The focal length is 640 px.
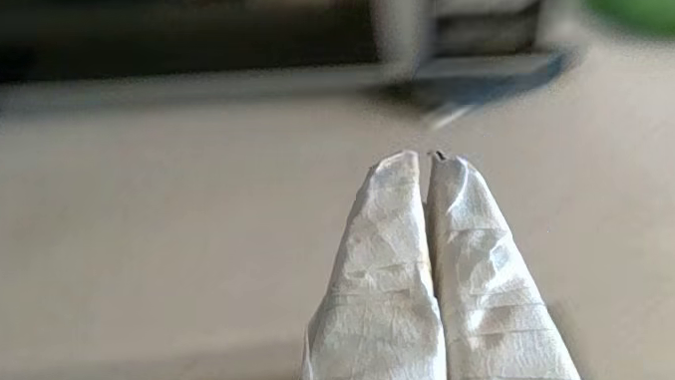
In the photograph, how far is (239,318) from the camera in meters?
0.34

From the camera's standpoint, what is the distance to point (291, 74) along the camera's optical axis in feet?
1.60

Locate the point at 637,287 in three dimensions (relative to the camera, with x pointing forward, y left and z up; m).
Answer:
(0.377, -0.180, -0.058)

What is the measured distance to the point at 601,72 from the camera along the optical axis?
21.21 inches

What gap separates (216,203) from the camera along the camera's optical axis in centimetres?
39.3

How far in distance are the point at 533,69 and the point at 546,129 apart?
0.06 m

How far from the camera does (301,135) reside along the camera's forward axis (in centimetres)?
43.7

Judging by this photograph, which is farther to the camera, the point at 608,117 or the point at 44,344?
the point at 608,117

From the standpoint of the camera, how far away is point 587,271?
0.39 meters

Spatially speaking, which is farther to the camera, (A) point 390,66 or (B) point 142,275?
(A) point 390,66

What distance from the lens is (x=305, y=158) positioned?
1.383 feet

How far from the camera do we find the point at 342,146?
430 mm

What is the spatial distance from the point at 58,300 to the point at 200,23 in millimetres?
228

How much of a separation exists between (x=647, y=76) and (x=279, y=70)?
307 mm

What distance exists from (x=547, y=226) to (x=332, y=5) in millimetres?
222

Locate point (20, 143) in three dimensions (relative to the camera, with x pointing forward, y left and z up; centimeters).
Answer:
(44.4, 21.5, 3.2)

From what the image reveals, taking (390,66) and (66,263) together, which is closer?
(66,263)

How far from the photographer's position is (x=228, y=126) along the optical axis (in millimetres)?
445

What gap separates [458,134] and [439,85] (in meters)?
0.05

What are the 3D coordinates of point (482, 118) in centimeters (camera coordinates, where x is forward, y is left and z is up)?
(48.7, -10.9, 5.4)

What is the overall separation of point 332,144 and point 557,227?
0.16 meters
